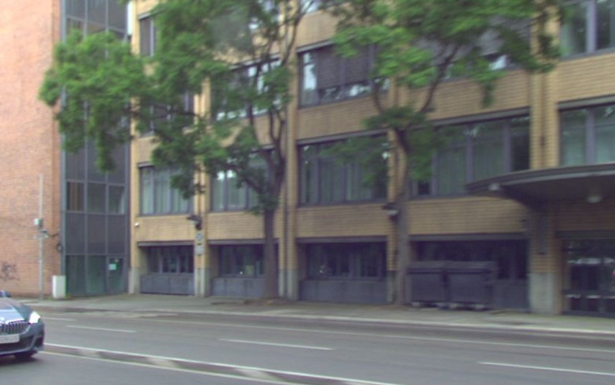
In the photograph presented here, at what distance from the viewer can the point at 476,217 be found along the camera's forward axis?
1060 inches

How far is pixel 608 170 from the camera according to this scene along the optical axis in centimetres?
2044

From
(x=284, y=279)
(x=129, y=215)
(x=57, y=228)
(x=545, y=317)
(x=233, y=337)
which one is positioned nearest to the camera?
(x=233, y=337)

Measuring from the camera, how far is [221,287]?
1414 inches

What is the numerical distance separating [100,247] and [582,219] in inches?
985

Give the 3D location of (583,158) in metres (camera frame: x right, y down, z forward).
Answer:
(9.31, -1.08, 25.28)

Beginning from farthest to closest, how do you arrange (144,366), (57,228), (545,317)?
1. (57,228)
2. (545,317)
3. (144,366)

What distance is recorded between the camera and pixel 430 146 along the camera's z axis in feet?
76.7

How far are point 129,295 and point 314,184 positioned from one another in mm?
13774

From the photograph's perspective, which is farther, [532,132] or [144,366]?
[532,132]

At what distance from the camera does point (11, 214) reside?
40023 millimetres

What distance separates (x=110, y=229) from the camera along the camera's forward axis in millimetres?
39671

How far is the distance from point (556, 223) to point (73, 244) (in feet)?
80.0

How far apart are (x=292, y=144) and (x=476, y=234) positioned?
9756 millimetres

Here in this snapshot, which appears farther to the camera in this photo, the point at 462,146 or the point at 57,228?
the point at 57,228

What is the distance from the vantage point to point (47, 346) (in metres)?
13.8

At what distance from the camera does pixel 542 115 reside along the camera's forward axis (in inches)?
1006

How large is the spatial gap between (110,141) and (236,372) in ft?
66.8

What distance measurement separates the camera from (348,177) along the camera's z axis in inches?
1243

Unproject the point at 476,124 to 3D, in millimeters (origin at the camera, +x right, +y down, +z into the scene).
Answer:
(6178, -2399, 27561)

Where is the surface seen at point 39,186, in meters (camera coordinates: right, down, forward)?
(-14.05, -0.31, 38.23)

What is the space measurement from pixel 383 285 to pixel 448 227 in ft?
12.7

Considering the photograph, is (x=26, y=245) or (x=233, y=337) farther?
(x=26, y=245)
